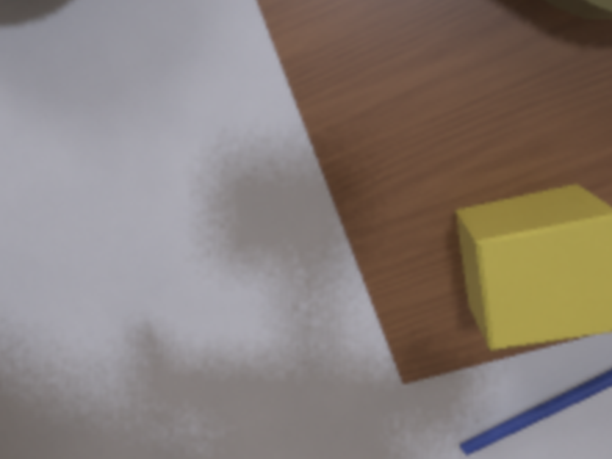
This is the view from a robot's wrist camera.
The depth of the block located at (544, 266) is 199 millimetres.
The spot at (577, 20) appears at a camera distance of 216 millimetres.
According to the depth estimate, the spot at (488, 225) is 210 millimetres from the camera.
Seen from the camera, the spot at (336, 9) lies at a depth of 216 millimetres.
